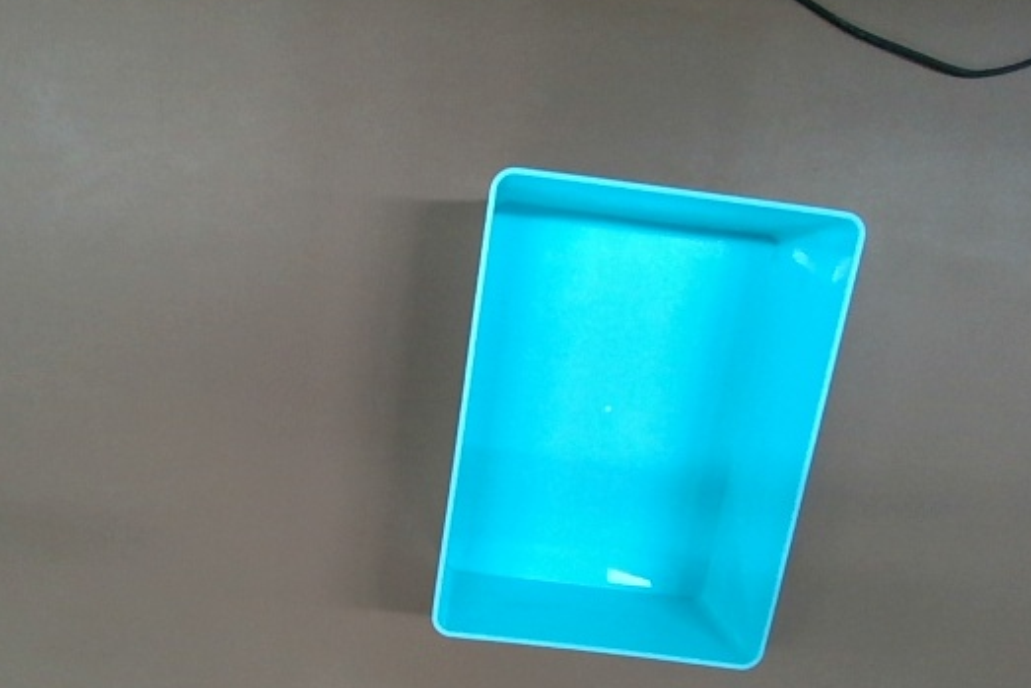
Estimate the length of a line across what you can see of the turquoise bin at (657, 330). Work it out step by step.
Physical span ≈ 25.2 cm
Edge pixels: (463, 398), (813, 446)
Span in pixels = √((813 − 463)² + (446 − 398)²) = 353 px
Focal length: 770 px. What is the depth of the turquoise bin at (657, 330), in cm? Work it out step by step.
Distance = focal length × physical span / span in pixels = 770 × 25.2 / 353 = 55.0 cm
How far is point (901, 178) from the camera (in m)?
0.57
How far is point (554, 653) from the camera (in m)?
0.66
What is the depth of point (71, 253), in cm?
58.6
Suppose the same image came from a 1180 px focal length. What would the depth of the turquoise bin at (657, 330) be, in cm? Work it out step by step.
Distance = focal length × physical span / span in pixels = 1180 × 25.2 / 353 = 84.2 cm
